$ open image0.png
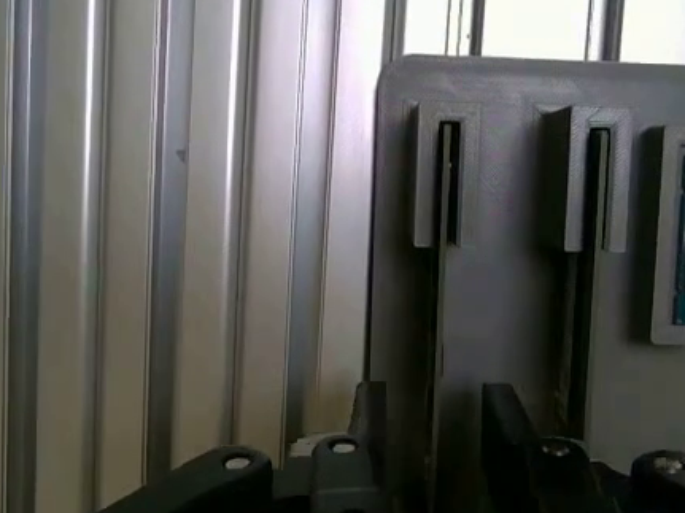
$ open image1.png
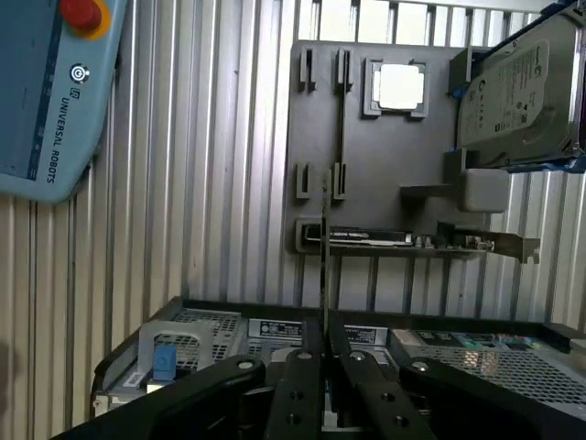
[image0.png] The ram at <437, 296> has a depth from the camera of sixteen centimetres.
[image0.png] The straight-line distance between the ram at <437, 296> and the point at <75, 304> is ten centimetres.
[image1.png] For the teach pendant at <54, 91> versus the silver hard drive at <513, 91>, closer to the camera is the silver hard drive.
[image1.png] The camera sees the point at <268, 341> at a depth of thirty-six centimetres.
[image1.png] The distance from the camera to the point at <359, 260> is thirty-eight centimetres.
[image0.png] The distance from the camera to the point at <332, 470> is ten centimetres.
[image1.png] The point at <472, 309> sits thirty-nine centimetres from the camera.
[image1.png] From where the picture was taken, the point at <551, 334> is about thirty-six centimetres away.
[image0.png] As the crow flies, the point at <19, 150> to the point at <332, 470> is thirteen centimetres.
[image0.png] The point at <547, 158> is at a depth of sixteen centimetres.
